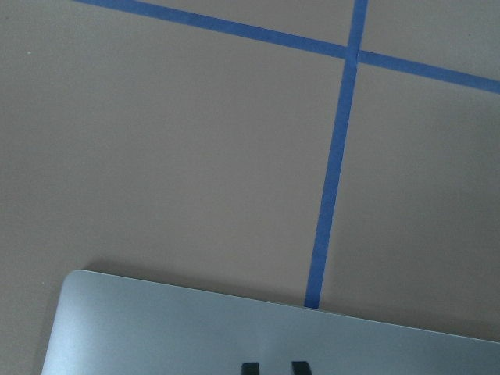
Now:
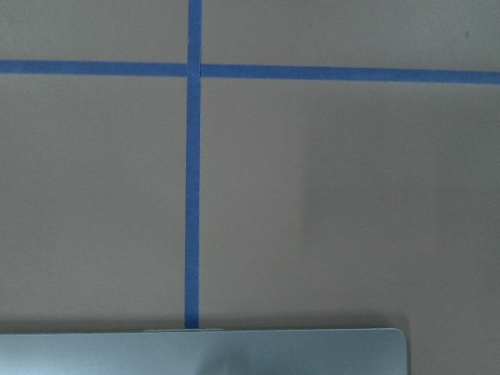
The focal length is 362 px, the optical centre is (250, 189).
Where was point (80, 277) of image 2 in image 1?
[208, 234]
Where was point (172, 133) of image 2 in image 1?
[322, 109]
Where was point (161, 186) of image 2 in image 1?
[303, 159]
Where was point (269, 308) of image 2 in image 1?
[391, 303]
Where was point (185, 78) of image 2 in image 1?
[343, 60]
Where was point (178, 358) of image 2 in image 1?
[298, 335]
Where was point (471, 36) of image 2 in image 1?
out of view
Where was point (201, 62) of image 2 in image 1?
[361, 48]
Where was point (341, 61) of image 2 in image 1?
[492, 74]
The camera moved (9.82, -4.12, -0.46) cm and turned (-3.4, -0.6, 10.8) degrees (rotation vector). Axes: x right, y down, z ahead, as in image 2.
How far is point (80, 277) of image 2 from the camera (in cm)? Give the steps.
In image 1: (208, 234)
Lens distortion: small
Without the rotation = (208, 234) rotated by (3.4, 0.6, -10.8) degrees = (219, 219)
Shift in x = 219 - 80 = 139 px
Pixels from centre = 219 - 250 = -31 px
Depth = (focal length * move right - pixels from centre * move ahead) / shift = (362 * 9.82 - (-31) * (-0.46)) / 139 = (3554.84 - 14.26) / 139 = 3540.58 / 139 = 25.5 cm
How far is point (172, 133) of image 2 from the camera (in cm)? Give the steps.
In image 1: (322, 109)
Lens distortion: small
Without the rotation = (322, 109) rotated by (3.4, 0.6, -10.8) degrees = (309, 73)
Shift in x = 309 - 172 = 137 px
Pixels from centre = 309 - 250 = 59 px
Depth = (focal length * move right - pixels from centre * move ahead) / shift = (362 * 9.82 - 59 * (-0.46)) / 137 = (3554.84 - (-27.14)) / 137 = 3581.98 / 137 = 26.1 cm
